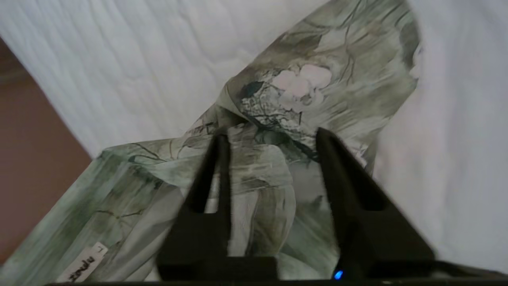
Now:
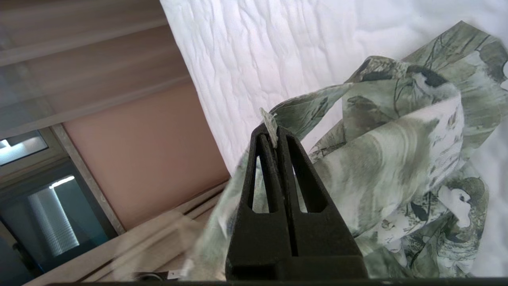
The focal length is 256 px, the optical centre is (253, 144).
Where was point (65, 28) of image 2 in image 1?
out of view
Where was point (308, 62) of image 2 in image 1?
[172, 34]
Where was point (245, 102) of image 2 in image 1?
[109, 94]
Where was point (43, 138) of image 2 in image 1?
out of view
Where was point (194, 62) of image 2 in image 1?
[25, 49]
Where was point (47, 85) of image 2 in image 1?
out of view
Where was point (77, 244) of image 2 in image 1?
out of view
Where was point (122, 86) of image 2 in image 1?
out of view
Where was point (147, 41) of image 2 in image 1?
out of view
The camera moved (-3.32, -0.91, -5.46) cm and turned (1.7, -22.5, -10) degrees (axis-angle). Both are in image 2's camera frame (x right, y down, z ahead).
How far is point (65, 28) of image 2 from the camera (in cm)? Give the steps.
In image 1: out of view, so can't triangulate
Depth ≈ 122.8 cm
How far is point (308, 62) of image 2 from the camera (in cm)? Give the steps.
In image 1: (172, 34)
Lens distortion: small
Corrected for the turn = (172, 34) rotated by (-1.7, 22.5, 10) degrees = (294, 43)
Disparity in y = 43 − 62 = -19 px
Pixels from centre = 43 − 144 = -101 px
Depth = (focal length × move down − pixels from centre × move ahead) / disparity = (256 × (-0.91) − (-101) × (-5.46)) / (-19) = (-232.96 − 551.46) / (-19) = -784.42 / (-19) = 41.3 cm
